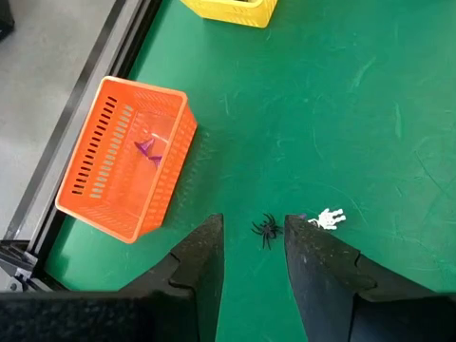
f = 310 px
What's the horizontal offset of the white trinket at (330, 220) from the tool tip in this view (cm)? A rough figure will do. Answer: Right: 8 cm.
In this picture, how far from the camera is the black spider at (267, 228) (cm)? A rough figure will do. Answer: 30 cm.
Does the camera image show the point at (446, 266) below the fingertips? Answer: Yes.
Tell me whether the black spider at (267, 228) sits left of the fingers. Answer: No.
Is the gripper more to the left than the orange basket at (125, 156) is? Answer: No.
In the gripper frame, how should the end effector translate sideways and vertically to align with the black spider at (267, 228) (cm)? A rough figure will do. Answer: Right: 3 cm, then down: 10 cm.
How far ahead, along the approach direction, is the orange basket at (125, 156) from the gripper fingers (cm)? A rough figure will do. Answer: 26 cm.
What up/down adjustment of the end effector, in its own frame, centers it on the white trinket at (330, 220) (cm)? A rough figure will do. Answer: Down: 8 cm.
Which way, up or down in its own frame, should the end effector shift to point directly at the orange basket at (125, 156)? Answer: Down.
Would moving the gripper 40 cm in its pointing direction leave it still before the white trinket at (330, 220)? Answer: No.
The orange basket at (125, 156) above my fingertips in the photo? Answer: Yes.
